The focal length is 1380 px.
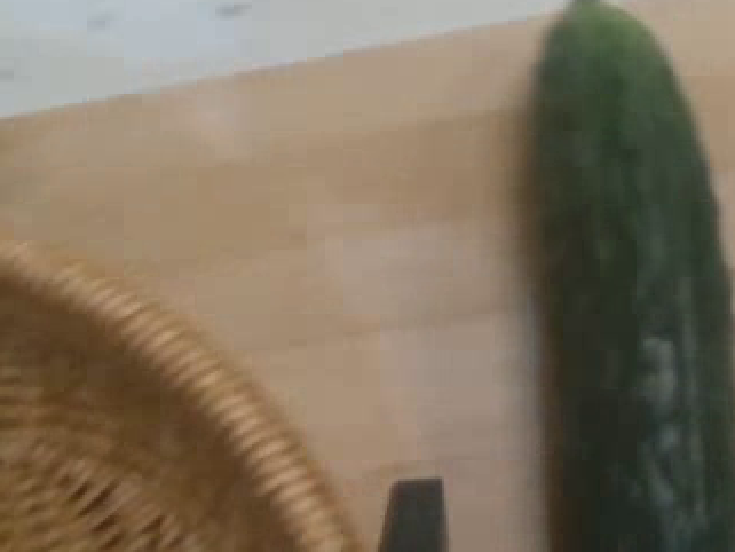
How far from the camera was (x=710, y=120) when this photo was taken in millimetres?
319

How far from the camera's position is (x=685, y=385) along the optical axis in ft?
0.966

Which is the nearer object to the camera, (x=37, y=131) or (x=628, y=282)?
(x=628, y=282)

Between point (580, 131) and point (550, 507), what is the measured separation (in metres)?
0.085

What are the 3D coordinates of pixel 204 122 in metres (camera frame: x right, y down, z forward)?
(-0.041, -0.039, 0.354)

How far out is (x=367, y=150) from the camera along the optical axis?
0.340 m

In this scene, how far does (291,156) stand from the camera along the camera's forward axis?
344 millimetres

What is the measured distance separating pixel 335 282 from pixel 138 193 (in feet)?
0.187

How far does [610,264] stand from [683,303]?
0.059 ft

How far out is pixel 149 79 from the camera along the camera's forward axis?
0.367m

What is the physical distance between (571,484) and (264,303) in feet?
0.284

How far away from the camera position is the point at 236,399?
25.3cm

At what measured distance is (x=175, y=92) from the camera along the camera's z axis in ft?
1.176

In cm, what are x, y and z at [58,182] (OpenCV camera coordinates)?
(-7.8, -2.4, 36.0)

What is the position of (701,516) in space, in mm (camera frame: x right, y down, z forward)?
(71, 51, 289)

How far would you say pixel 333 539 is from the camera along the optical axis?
9.63 inches

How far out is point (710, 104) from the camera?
320mm

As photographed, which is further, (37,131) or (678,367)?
(37,131)

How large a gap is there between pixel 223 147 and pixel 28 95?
61 millimetres

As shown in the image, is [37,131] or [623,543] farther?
[37,131]

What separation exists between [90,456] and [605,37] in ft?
0.501
